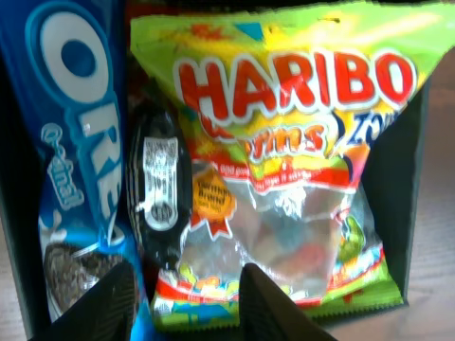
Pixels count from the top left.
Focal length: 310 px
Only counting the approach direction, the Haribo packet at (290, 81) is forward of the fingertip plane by six centimetres.
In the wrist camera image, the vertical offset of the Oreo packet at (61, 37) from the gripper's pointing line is seven centimetres up.
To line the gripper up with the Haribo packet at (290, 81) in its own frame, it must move five centimetres up.
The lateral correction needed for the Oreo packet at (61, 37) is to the left.
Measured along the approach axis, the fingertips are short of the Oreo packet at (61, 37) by three centimetres.
